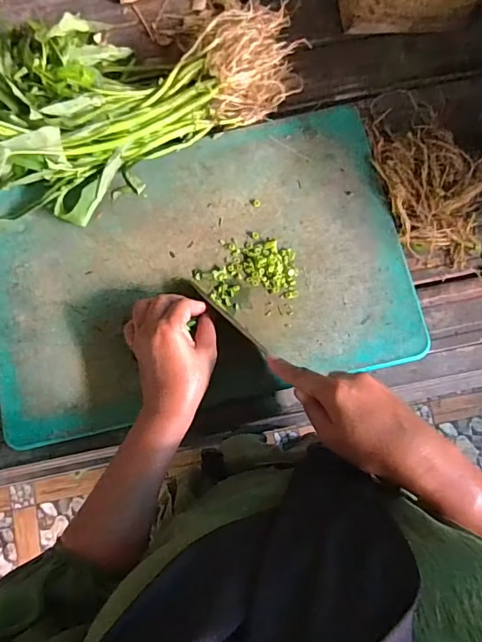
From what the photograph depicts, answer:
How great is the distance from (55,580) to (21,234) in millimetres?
357

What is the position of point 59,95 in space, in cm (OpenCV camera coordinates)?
(-19.2, -23.6, 50.4)

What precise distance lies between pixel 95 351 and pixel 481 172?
456mm

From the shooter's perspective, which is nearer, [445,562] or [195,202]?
[445,562]

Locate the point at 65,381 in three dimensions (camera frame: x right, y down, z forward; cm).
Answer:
(-18.3, 6.4, 46.9)

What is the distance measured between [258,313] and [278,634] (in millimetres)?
328

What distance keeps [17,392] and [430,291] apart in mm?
451

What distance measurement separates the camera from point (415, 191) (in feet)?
1.699

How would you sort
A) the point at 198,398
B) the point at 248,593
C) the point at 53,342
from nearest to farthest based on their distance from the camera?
the point at 248,593 < the point at 198,398 < the point at 53,342

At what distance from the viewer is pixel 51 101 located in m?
0.507

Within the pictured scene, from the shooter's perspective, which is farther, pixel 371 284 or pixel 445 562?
pixel 371 284

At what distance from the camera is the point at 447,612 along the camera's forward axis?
0.215 m

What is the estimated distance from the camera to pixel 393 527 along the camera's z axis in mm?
281

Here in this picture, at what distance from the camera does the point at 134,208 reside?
1.698ft

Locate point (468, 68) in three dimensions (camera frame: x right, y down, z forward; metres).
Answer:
(0.268, -0.295, 0.585)

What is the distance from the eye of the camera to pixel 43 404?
1.509ft

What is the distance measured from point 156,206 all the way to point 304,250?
169 millimetres

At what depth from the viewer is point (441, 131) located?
0.537m

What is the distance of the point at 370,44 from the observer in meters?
0.587

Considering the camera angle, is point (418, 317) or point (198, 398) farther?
point (418, 317)

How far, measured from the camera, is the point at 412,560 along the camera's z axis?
0.242 meters

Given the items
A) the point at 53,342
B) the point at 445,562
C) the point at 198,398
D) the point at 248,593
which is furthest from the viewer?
the point at 53,342

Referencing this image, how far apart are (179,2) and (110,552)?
2.070 ft
